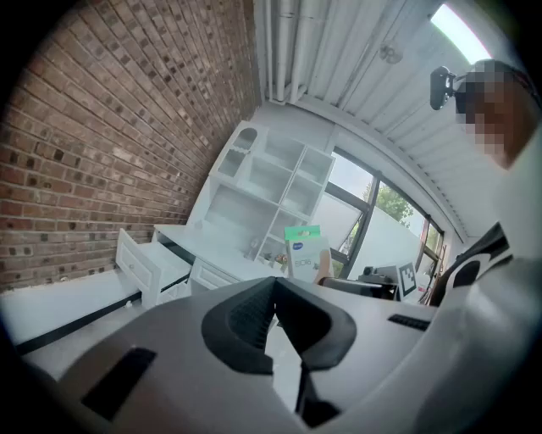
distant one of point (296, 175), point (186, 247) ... point (296, 175)
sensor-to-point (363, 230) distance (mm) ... 1603
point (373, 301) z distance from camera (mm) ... 51
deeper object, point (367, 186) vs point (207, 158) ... point (367, 186)
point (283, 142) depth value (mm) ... 1171
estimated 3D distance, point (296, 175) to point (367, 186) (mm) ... 1470
